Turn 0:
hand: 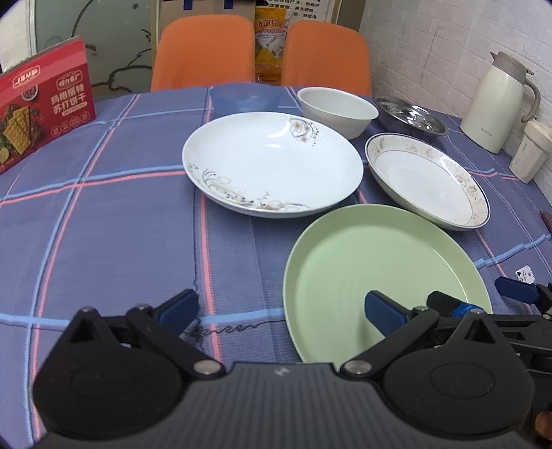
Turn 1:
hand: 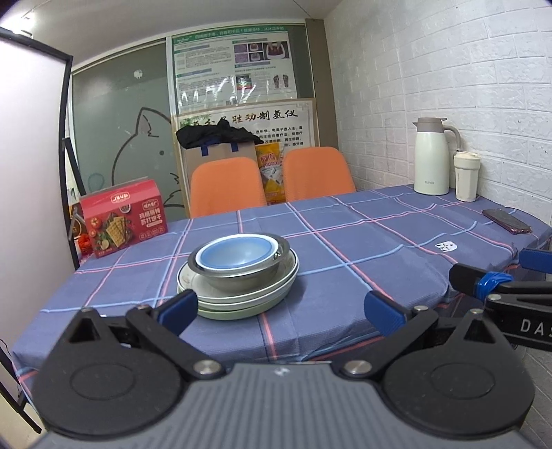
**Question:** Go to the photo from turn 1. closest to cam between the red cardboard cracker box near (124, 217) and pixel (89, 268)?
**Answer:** That would be pixel (89, 268).

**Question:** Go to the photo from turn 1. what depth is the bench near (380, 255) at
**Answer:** Around 0.422m.

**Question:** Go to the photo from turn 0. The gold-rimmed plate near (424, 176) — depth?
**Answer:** The camera is 0.304m from the gold-rimmed plate near (424, 176).

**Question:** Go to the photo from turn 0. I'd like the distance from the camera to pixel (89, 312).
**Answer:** 0.074m from the camera.

